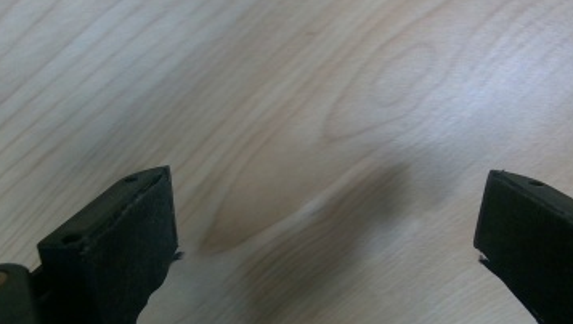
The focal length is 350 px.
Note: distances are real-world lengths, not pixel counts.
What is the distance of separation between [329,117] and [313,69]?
16mm

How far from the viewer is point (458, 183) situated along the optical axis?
0.121m

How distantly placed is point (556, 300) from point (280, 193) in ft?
0.257

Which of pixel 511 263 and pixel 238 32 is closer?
pixel 511 263

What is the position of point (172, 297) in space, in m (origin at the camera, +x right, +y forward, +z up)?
(-0.040, 0.122, -0.048)

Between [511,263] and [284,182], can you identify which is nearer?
[511,263]

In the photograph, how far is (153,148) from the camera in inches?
4.56

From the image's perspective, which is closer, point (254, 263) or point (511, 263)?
point (511, 263)

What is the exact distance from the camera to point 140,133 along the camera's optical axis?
0.115 m

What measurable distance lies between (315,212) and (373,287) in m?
0.036

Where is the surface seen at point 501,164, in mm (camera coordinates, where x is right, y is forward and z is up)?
(76, 121, -1)

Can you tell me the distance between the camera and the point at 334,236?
0.122m

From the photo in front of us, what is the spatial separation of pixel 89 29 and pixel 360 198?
10.3cm

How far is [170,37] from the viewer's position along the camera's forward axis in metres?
0.112

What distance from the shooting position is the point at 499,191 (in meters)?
0.085

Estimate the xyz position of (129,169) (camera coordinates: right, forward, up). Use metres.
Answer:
(-0.052, 0.117, -0.002)

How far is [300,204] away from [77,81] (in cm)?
8.2

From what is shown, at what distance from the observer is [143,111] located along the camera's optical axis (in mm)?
114

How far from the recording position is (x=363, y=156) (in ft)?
0.389

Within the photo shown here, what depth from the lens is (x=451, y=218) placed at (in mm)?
123
